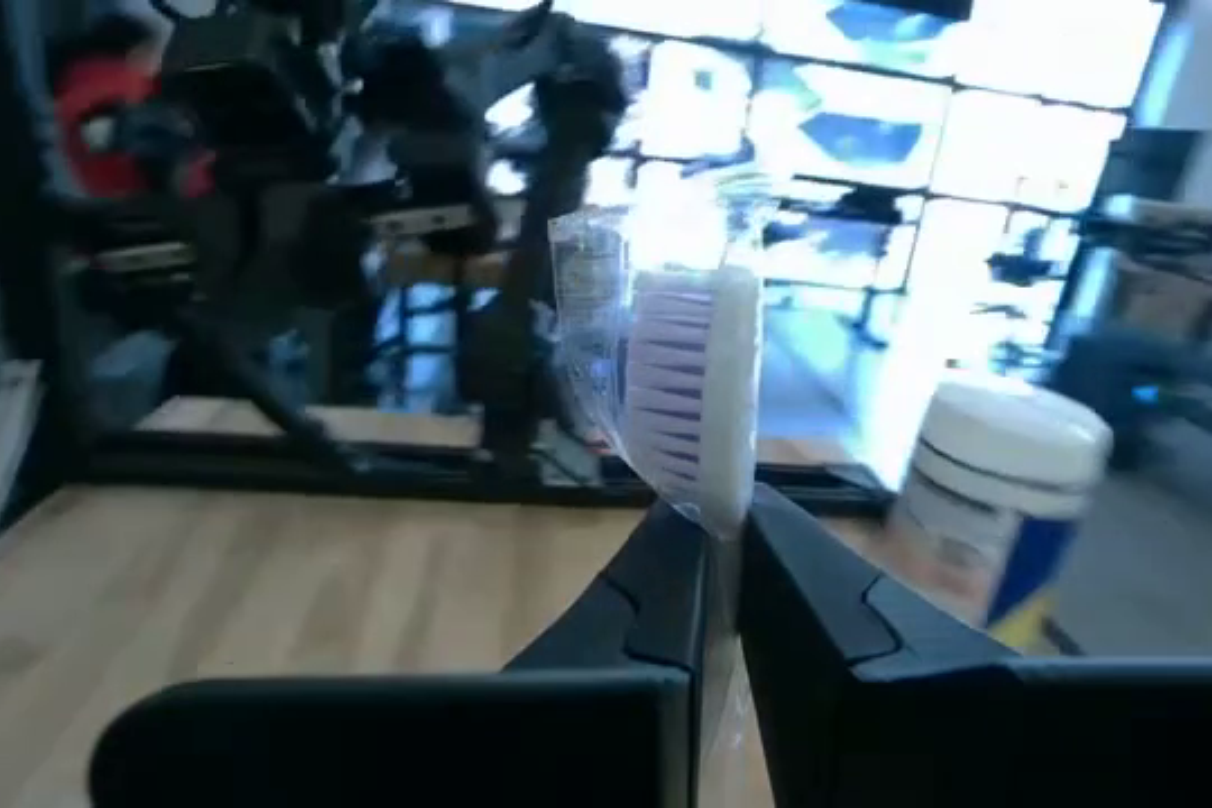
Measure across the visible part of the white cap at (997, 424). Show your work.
True span ≈ 10.2 cm
Opposite edges: (931, 406), (1108, 456)
Apparent span = √((1108 − 931)² + (456 − 406)²) = 184 px
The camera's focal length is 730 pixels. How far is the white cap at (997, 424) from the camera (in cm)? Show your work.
Depth = focal length × true span ÷ apparent span = 730 × 10.2 ÷ 184 = 40.5 cm
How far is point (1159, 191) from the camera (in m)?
3.53
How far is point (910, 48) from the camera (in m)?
4.01
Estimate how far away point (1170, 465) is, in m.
2.95
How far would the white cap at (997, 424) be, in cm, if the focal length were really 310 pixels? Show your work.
Depth = focal length × true span ÷ apparent span = 310 × 10.2 ÷ 184 = 17.2 cm
